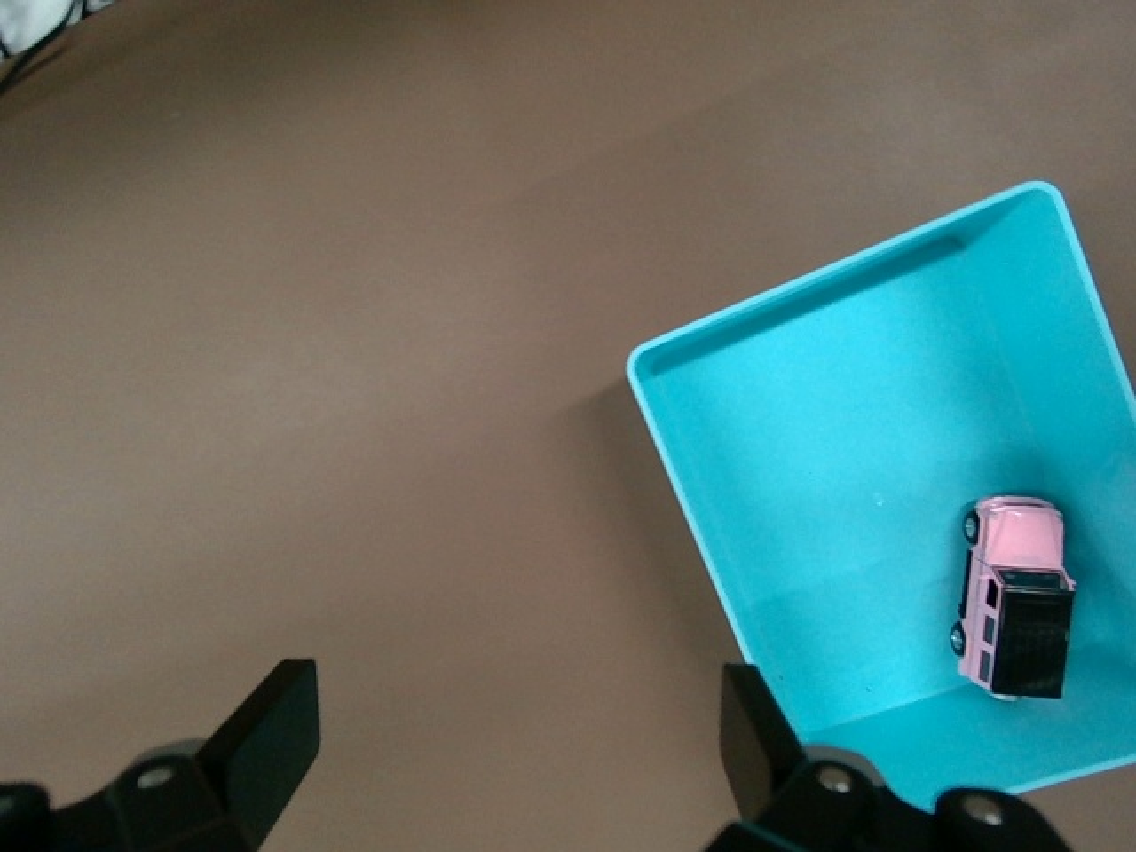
How long is the pink jeep toy from one end to the other? Tell me briefly. close to 0.13 meters
distance the pink jeep toy @ (1016, 611) and the teal bin @ (835, 416)
Tell me briefly. Looks like 0.16 meters.
